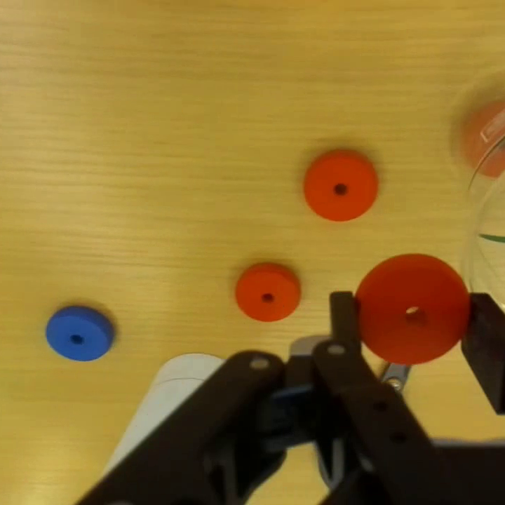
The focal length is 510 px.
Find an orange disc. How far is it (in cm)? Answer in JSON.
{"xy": [428, 280], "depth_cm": 15.9}
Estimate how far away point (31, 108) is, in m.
0.24
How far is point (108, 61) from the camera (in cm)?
23.3
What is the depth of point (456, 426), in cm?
36.5
